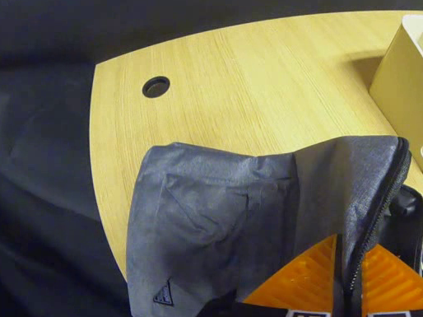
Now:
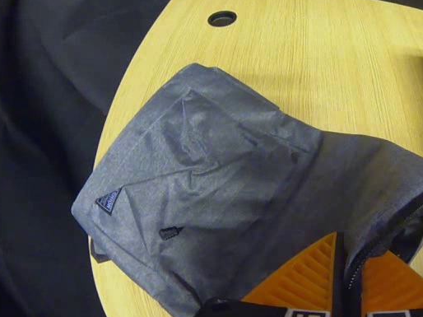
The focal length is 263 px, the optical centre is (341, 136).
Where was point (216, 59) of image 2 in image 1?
[172, 132]
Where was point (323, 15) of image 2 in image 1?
[247, 50]
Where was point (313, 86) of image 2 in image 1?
[273, 125]
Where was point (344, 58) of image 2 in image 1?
[286, 87]
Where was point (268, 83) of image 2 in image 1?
[231, 137]
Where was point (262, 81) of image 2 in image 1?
[225, 138]
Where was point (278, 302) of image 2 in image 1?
on the gripper
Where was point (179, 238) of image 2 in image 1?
hidden
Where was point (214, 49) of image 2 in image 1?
[165, 122]
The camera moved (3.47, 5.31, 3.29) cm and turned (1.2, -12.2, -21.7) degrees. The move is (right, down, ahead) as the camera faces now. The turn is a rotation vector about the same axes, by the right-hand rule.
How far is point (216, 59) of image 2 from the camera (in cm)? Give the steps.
Match in image 1: (172, 132)
Lens distortion: too large to triangulate
Depth ≈ 37.7 cm
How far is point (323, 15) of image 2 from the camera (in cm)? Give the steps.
Match in image 1: (247, 50)
Lens distortion: too large to triangulate
Depth ≈ 48.3 cm
